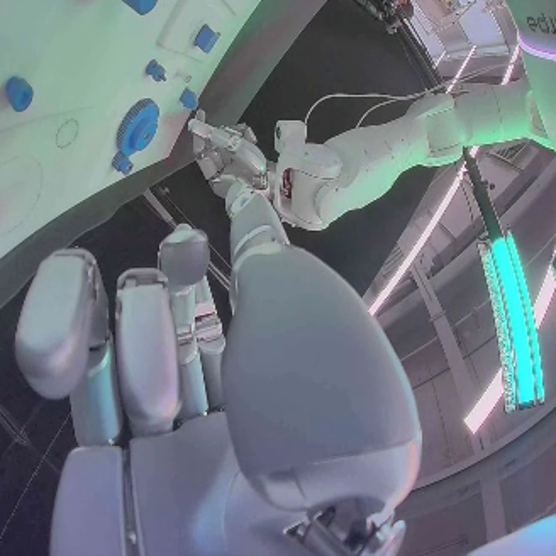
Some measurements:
Between the surface at [66, 178] and the surface at [104, 227], the one closer to the camera is the surface at [66, 178].
In camera coordinates, the surface at [70, 158] has a depth of 0.140 m.
In camera coordinates, the surface at [370, 221] has a depth of 1.290 m.
